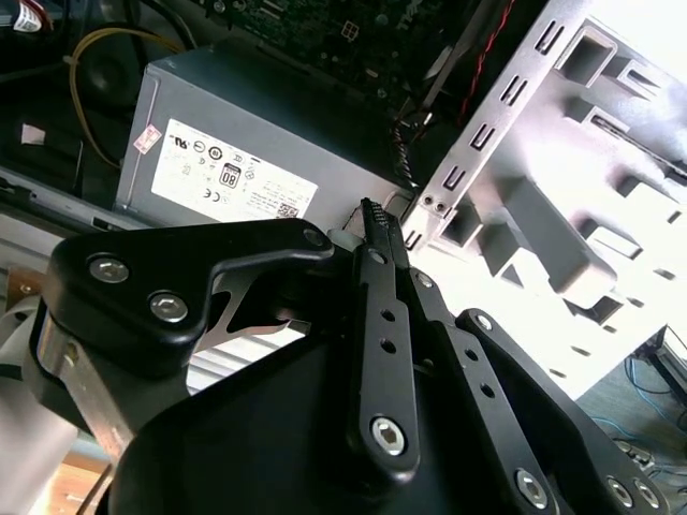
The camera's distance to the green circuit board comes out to 30.6 cm.
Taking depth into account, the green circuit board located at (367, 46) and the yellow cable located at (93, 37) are 18.4 cm apart.
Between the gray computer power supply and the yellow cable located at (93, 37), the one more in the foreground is the gray computer power supply.
